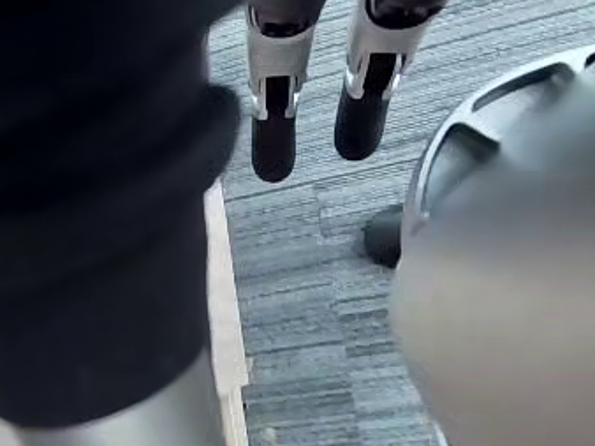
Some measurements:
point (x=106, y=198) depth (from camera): 41 mm.
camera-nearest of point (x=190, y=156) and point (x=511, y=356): Point (x=190, y=156).
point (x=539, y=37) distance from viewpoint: 641 mm.
